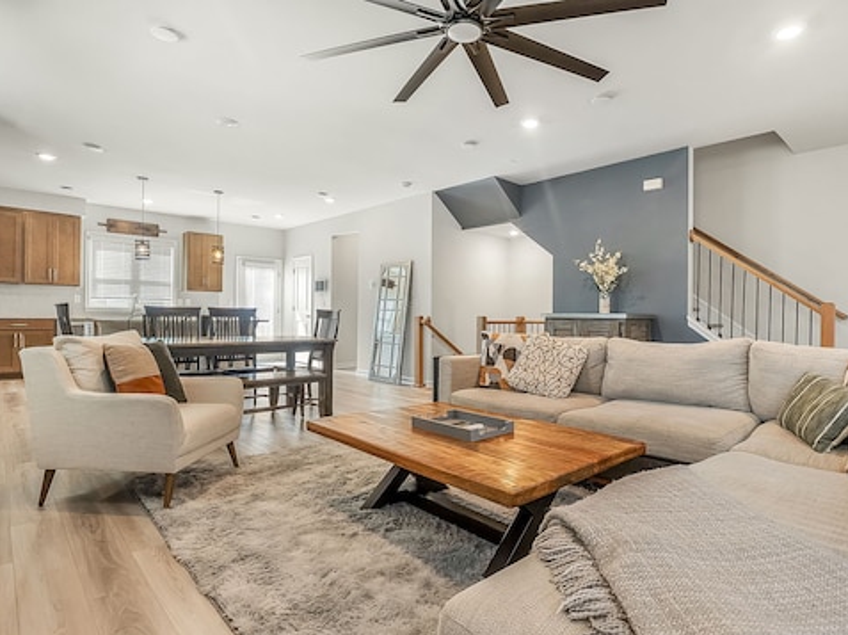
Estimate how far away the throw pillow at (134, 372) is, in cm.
272.3
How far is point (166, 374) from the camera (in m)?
3.094
